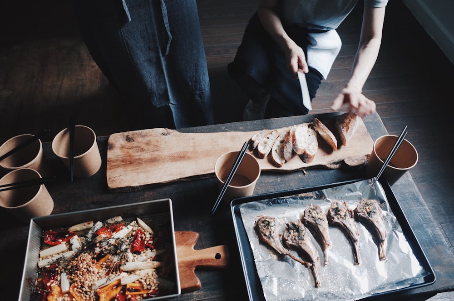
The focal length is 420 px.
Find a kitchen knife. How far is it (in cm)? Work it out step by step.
Pixel: (304, 90)
Edges: (299, 71), (309, 110)
Span in pixels = √((309 - 299)² + (110 - 71)²) = 40 px
Real span ≈ 11.6 cm
Depth = focal length · real span / span in pixels = 420 · 11.6 / 40 = 121.8 cm
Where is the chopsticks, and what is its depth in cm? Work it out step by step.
Pixel: (231, 175)
Edges: (212, 213), (246, 142)
Span in pixels = √((246 - 212)² + (213 - 142)²) = 79 px
Real span ≈ 18.4 cm
Depth = focal length · real span / span in pixels = 420 · 18.4 / 79 = 97.8 cm
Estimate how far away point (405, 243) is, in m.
0.97
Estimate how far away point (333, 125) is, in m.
1.18
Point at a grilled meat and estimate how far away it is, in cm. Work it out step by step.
Pixel: (302, 244)
Edges: (289, 222), (319, 286)
Span in pixels = √((319 - 289)² + (286 - 222)²) = 71 px
Real span ≈ 16.1 cm
Depth = focal length · real span / span in pixels = 420 · 16.1 / 71 = 95.2 cm
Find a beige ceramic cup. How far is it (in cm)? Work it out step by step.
Pixel: (81, 150)
Edges: (62, 130), (96, 172)
Span in pixels = √((96 - 62)² + (172 - 130)²) = 54 px
Real span ≈ 13.5 cm
Depth = focal length · real span / span in pixels = 420 · 13.5 / 54 = 105.0 cm
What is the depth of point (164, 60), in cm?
129.8
